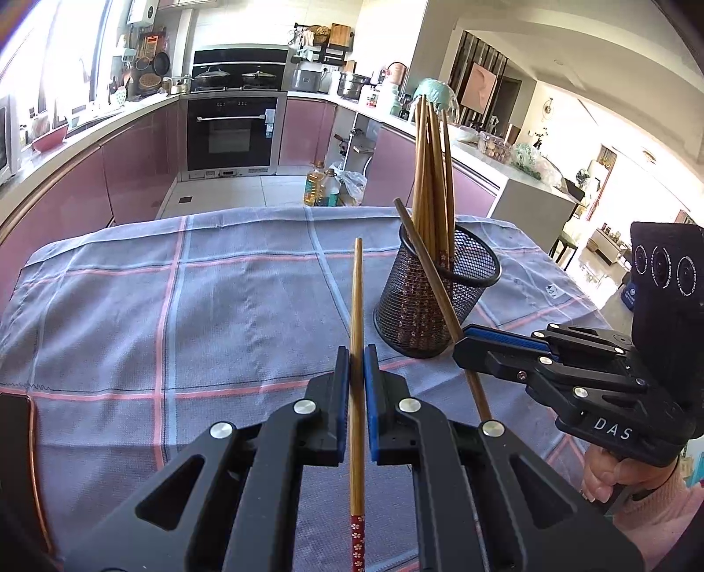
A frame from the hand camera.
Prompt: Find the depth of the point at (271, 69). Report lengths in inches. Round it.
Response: 71in

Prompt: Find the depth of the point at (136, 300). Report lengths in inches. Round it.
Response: 8in

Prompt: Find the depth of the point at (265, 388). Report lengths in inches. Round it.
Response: 7in

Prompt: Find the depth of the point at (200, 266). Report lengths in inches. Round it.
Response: 10in

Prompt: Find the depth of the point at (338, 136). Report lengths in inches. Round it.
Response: 73in

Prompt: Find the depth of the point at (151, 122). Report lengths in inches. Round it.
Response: 41in

